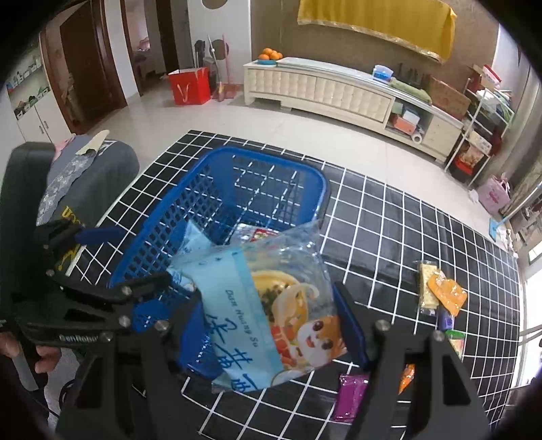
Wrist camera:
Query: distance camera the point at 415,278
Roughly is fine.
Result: Roughly 30 cm.
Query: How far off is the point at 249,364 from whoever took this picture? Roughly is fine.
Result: I'd say 9 cm.
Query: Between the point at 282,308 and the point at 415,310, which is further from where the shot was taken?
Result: The point at 415,310 lies farther out.
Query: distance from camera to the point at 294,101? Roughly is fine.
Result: Somewhere near 136 cm.
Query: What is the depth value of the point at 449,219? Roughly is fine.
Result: 38 cm or so.
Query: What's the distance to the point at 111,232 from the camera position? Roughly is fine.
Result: Somewhere near 17 cm.
